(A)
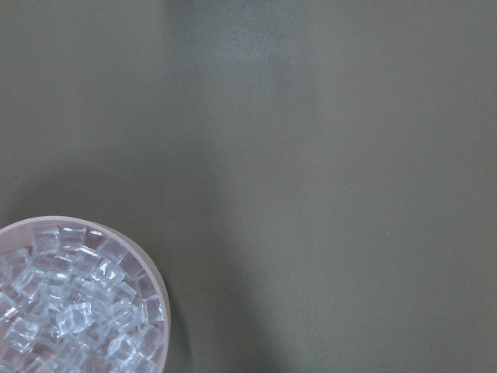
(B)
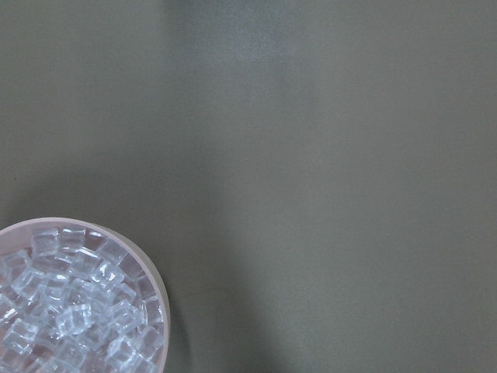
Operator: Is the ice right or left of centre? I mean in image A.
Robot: left
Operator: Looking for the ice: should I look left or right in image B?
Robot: left
